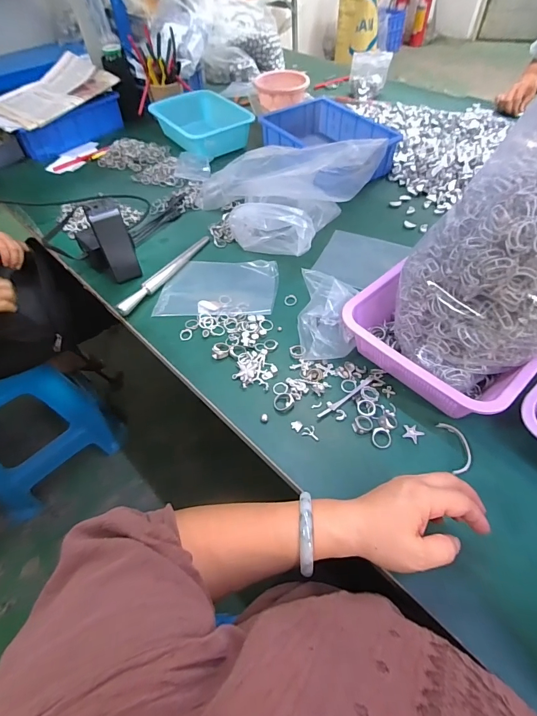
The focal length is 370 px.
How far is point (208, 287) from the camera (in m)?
0.631
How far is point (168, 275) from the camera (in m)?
0.646
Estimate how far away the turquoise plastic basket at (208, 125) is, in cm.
97.2
